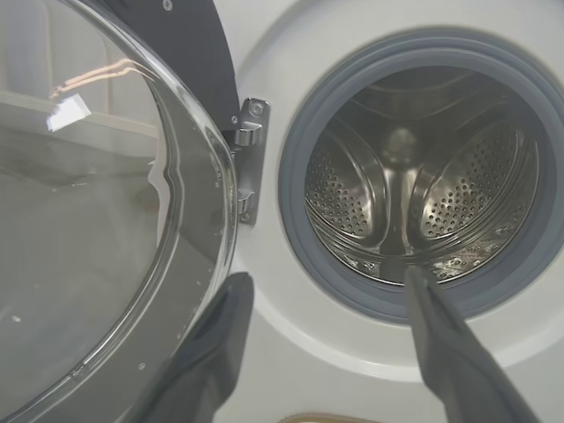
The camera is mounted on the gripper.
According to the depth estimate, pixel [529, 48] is 326 mm from the camera.
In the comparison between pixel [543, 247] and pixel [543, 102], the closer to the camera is pixel [543, 102].
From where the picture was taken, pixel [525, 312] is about 436 mm away.
